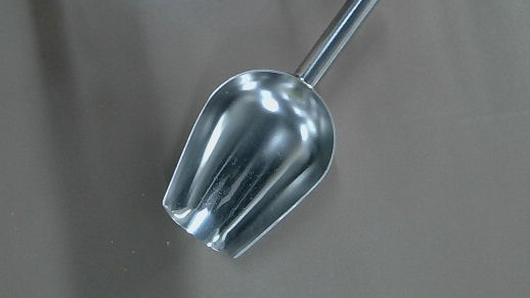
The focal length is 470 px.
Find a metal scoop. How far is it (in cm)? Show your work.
Pixel: (255, 156)
Edge pixels: (256, 69), (334, 147)
Apparent size = sqrt((334 - 256)**2 + (147 - 69)**2) = 110 px
True size ~ 7.8 cm
Distance from the camera = focal length * true size / apparent size = 470 * 7.8 / 110 = 33.3 cm
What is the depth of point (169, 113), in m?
0.38
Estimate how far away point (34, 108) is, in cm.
38.2
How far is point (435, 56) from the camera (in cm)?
37.5
